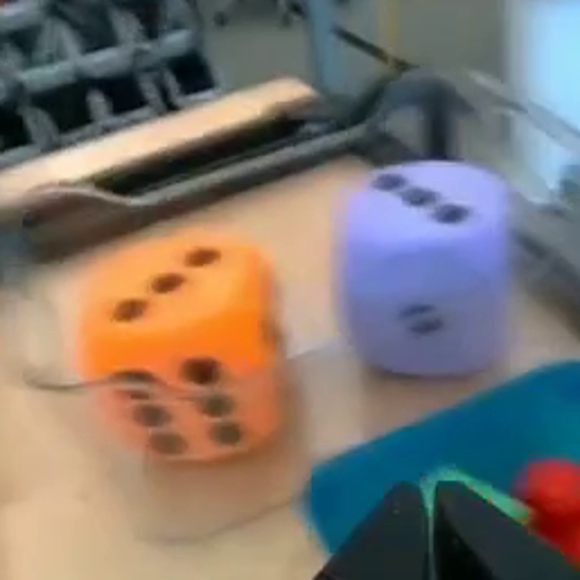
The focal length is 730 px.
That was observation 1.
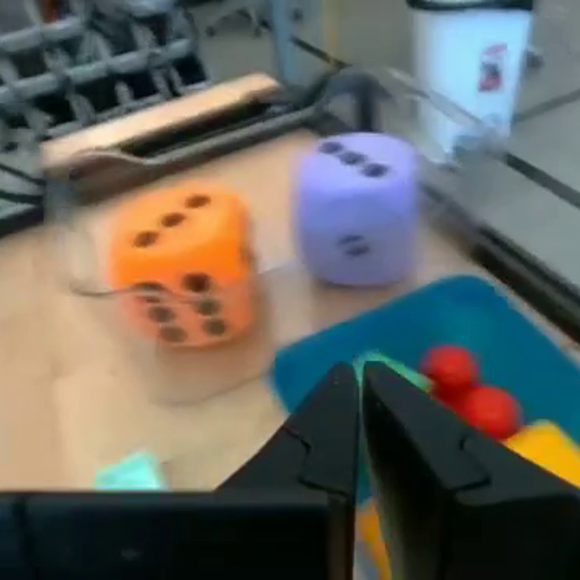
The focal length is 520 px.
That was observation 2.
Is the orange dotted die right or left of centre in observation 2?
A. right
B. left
B.
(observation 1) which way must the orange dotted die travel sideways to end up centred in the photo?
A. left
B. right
B.
